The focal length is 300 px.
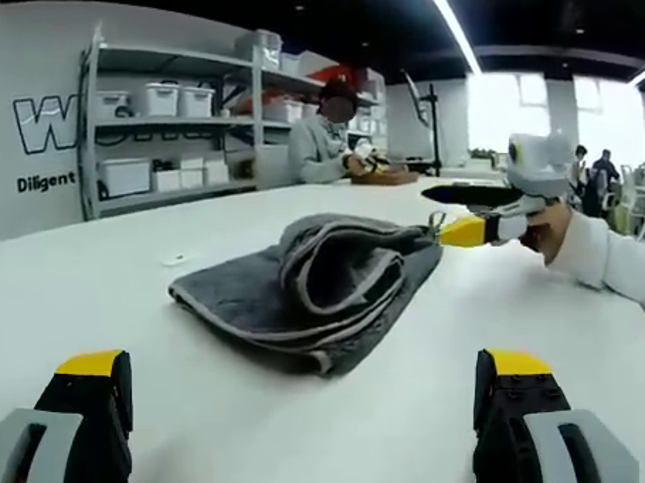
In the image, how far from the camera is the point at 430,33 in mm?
3553

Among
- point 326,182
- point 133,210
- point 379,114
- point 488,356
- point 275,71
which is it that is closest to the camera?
point 488,356

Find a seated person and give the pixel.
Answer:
(329,139)

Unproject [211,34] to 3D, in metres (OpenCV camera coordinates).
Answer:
(-1.212, -2.329, 2.617)

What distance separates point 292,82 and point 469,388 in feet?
11.792

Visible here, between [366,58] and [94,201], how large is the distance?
4957 mm

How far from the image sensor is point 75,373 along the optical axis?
68mm

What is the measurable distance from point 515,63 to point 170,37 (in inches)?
228.77

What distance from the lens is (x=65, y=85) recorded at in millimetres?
1523

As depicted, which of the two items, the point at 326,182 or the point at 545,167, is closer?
the point at 545,167

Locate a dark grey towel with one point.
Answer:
[315,283]

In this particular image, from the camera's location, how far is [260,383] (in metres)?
0.171

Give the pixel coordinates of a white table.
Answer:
(53, 295)

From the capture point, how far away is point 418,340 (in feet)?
0.691

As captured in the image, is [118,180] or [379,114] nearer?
[118,180]

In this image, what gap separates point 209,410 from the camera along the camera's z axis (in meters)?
0.144

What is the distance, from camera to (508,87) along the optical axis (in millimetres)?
4574

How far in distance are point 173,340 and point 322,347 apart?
0.402ft

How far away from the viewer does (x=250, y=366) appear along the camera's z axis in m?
0.187

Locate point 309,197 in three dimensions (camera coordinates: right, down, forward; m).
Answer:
(-0.042, -0.148, 1.000)
